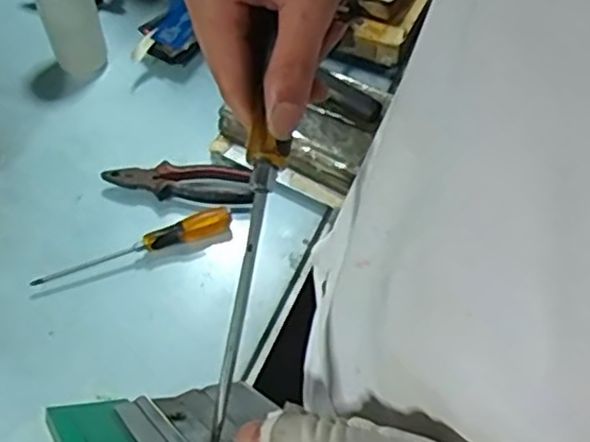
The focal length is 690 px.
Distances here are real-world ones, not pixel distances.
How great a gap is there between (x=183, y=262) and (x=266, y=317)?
0.395 feet

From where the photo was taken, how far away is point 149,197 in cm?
85.1

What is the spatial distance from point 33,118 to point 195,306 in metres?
0.377

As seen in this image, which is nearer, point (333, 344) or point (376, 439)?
point (376, 439)

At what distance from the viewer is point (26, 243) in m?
0.819

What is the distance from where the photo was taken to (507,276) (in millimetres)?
257

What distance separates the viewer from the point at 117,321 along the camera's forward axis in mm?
771

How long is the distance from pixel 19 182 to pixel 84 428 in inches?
22.95

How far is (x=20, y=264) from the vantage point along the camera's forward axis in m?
0.800

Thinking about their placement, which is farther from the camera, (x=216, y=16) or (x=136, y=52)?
(x=136, y=52)

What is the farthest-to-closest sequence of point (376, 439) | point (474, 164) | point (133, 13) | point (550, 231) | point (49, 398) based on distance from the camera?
point (133, 13), point (49, 398), point (376, 439), point (474, 164), point (550, 231)

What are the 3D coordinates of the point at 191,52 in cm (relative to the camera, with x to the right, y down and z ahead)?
(-14.9, -24.2, 98.6)

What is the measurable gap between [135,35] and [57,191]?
0.973 ft

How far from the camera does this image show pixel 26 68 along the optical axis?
3.856 ft

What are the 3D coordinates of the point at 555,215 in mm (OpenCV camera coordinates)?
(84, -2, 230)

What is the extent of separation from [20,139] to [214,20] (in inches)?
26.78

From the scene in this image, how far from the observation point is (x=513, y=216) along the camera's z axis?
0.813 ft

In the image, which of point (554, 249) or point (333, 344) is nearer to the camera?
point (554, 249)

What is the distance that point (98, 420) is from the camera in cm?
37.9

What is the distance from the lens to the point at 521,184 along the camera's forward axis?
242mm

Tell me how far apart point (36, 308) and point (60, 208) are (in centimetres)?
14.1

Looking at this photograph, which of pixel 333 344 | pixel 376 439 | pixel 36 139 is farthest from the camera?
pixel 36 139

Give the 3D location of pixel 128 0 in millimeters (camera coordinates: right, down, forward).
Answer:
(-258, -340, 1052)
